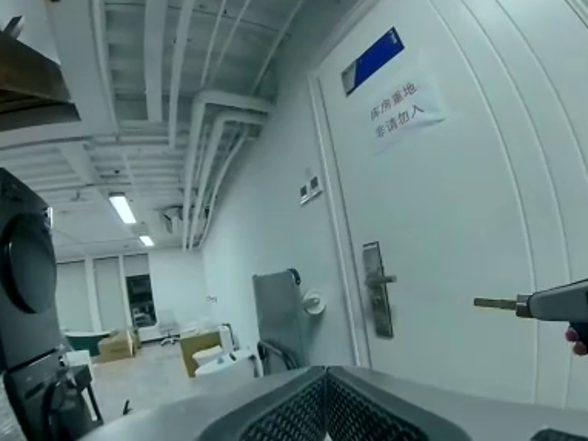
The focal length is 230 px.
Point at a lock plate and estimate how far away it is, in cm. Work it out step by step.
Location: (377, 291)
Edge pixels: (375, 241), (387, 339)
Size in pixels = √((387 - 375)² + (339 - 241)²) = 99 px
Physical size ≈ 33.9 cm
Distance from the camera = focal length · physical size / size in pixels = 230 · 33.9 / 99 = 78.8 cm
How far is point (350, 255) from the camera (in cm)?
90.7
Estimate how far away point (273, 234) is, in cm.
155.4
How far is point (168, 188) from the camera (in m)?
2.661
